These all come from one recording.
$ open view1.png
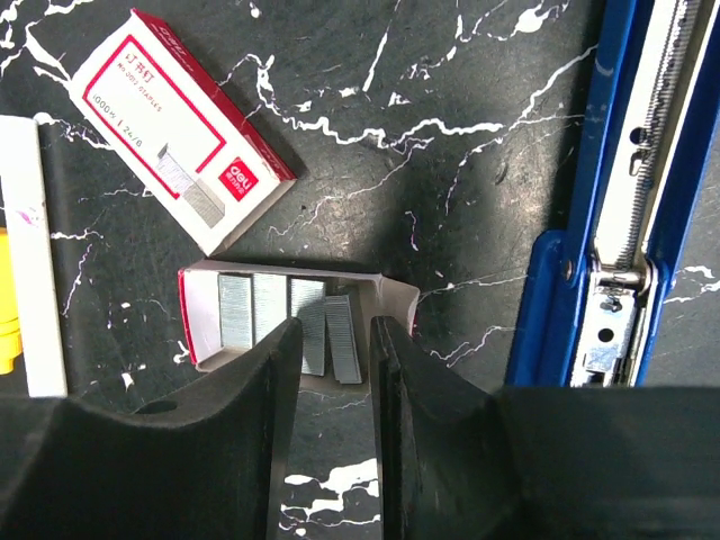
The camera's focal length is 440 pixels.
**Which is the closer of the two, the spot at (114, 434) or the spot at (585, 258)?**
The spot at (114, 434).

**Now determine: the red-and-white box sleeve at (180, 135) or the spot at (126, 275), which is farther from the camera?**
The spot at (126, 275).

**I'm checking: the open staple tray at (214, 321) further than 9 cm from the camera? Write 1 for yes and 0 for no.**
1

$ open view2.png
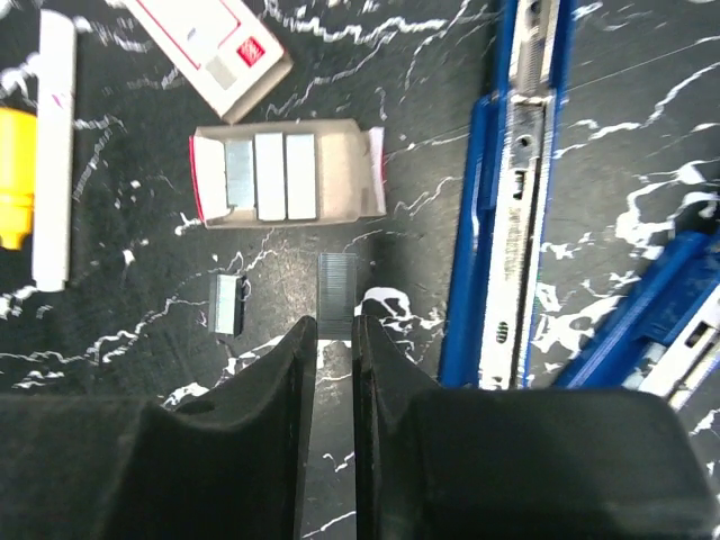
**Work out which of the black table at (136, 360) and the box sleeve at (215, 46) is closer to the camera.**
The box sleeve.

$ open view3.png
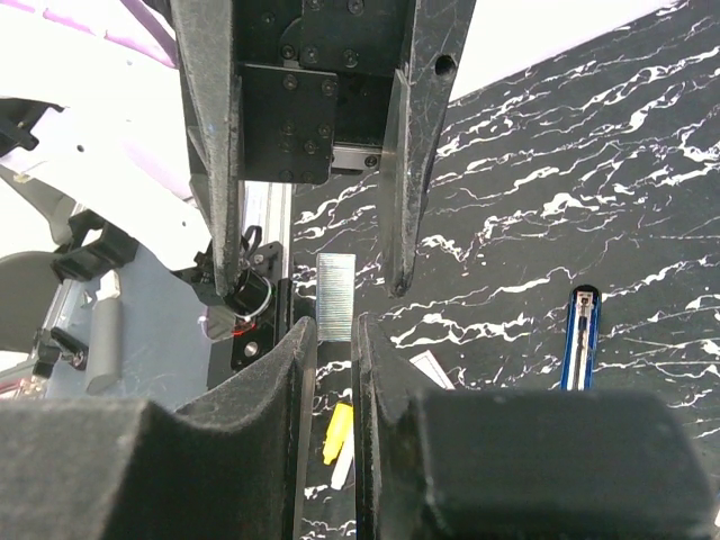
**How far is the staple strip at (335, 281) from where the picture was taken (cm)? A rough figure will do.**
15 cm.

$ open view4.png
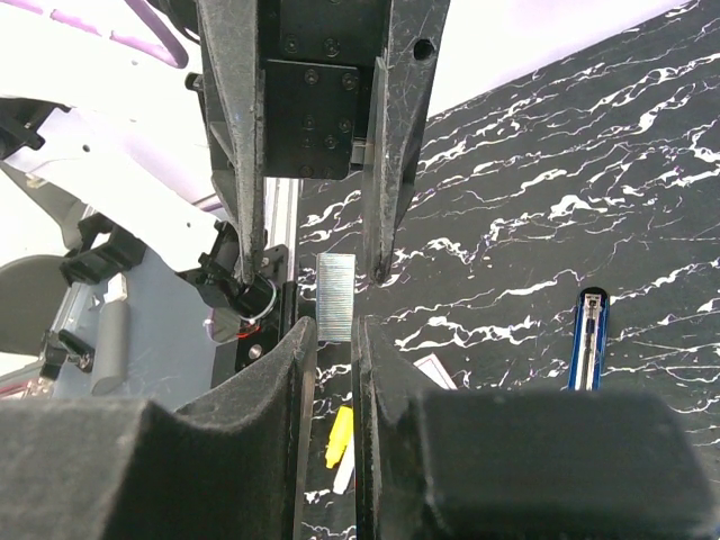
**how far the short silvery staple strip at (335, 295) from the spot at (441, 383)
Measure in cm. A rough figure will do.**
31 cm.

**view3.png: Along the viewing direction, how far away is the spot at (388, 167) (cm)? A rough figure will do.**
17 cm.

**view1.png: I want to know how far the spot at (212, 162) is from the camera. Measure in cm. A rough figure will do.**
14 cm.

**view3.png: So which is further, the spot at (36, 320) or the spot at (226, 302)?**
The spot at (36, 320).

